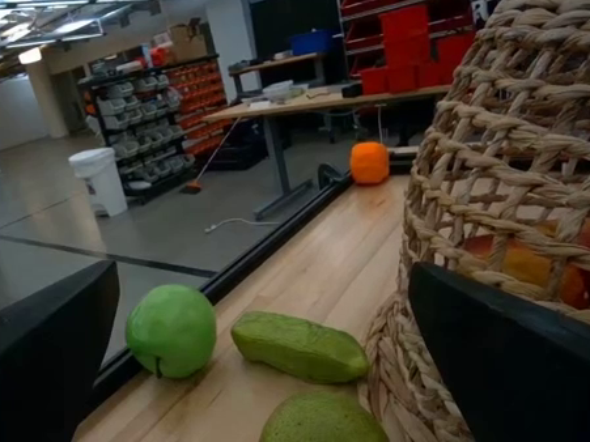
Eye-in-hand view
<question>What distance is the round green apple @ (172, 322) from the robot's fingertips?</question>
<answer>26.6 cm</answer>
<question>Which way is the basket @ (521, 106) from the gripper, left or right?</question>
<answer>right</answer>
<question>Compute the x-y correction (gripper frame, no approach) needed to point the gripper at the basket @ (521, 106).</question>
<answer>right: 11.3 cm and up: 3.6 cm</answer>
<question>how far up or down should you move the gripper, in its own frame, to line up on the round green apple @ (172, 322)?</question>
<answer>down: 15.5 cm</answer>
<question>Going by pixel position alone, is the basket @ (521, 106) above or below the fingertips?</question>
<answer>above</answer>
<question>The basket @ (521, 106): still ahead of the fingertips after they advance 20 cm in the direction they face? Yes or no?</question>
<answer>no</answer>
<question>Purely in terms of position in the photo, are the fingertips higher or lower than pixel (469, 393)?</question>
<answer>higher</answer>
